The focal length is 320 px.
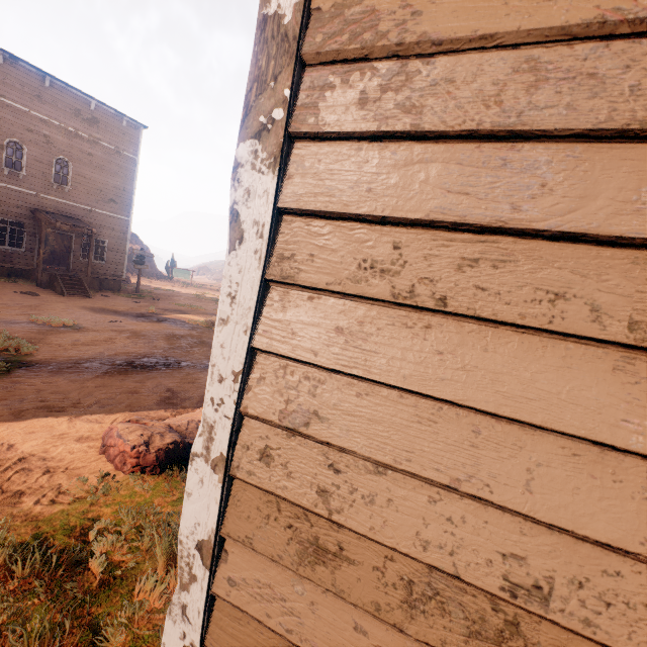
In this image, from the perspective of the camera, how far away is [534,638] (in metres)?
0.76

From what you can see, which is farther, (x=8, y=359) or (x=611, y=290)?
(x=8, y=359)

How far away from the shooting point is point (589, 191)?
69 cm

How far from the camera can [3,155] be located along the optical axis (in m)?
16.2

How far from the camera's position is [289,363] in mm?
981

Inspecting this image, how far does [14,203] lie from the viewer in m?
17.0

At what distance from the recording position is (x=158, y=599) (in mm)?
2607

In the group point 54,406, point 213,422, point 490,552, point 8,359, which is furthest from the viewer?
point 8,359

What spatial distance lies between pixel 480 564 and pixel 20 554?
3.76m

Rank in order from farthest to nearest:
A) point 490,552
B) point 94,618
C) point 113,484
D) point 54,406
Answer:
point 54,406, point 113,484, point 94,618, point 490,552

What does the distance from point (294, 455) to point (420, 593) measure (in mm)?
478

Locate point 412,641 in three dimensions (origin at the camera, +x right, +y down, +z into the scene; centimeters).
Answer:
(24, 85, 87)

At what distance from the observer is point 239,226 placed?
99 centimetres

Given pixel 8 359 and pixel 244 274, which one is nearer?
pixel 244 274

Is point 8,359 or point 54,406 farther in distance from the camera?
point 8,359

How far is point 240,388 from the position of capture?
1015mm

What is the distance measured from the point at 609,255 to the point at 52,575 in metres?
4.08

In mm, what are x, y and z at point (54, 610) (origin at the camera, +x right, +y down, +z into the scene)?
(-1871, 1990, 2246)

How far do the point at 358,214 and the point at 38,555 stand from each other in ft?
12.3

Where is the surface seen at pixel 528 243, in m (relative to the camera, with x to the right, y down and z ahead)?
(0.47, -0.18, 0.74)

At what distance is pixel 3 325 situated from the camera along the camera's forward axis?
9359 mm

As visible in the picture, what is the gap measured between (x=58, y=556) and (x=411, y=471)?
3.64 meters

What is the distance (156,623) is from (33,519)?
5.82ft
